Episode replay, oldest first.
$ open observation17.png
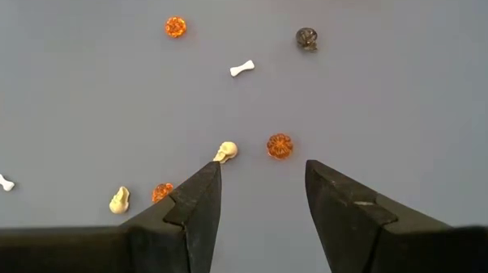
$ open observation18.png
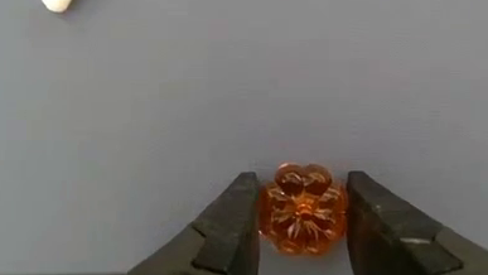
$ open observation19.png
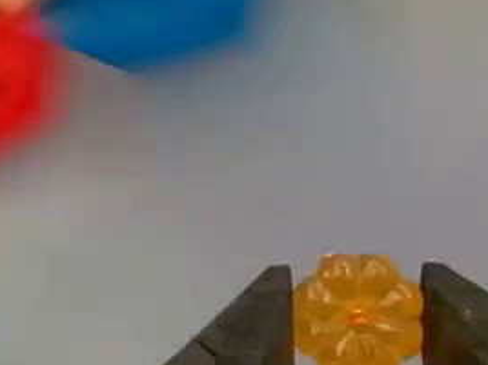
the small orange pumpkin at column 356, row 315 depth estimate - 10 centimeters
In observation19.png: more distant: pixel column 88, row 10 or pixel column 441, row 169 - pixel column 88, row 10
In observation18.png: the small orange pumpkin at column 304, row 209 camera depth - 9 centimeters
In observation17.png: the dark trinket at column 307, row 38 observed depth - 26 centimeters
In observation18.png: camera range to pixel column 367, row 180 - 9 centimeters
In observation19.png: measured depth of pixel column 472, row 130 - 27 centimeters
